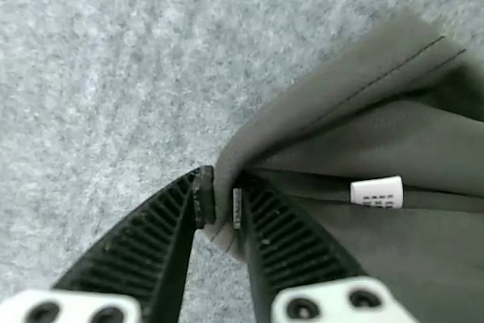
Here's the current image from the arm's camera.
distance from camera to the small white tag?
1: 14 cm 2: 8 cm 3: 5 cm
1
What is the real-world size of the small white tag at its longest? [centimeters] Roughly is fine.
2 cm
